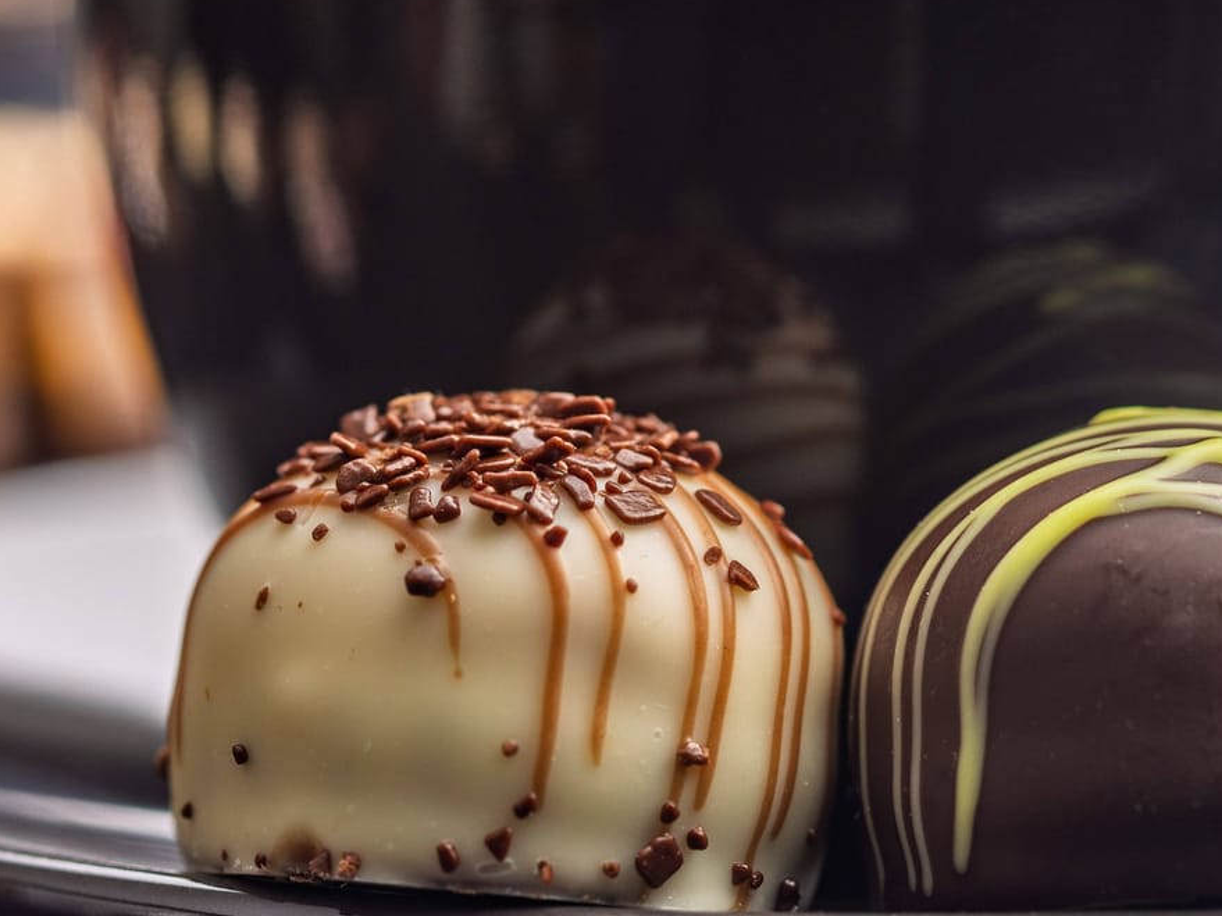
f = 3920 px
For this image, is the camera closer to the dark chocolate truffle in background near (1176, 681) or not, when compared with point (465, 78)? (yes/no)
yes
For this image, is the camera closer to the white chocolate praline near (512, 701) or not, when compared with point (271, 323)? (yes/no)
yes
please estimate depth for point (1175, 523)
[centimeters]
~16.0 cm
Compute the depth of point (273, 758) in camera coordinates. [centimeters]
~16.1 cm
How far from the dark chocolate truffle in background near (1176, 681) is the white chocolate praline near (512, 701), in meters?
~0.027 m
